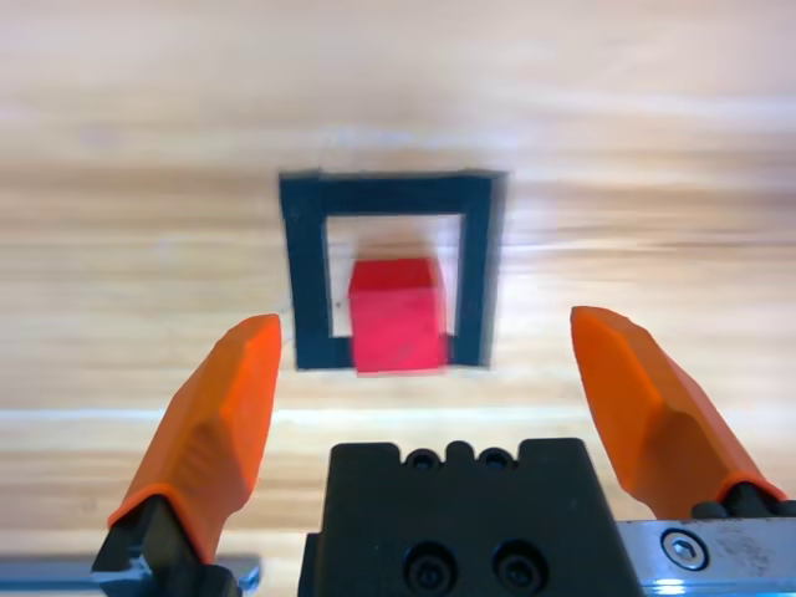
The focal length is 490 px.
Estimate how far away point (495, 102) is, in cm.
20.8
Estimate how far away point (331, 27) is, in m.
0.196
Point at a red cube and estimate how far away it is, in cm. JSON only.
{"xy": [396, 299], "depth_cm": 19.8}
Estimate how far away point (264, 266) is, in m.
0.237
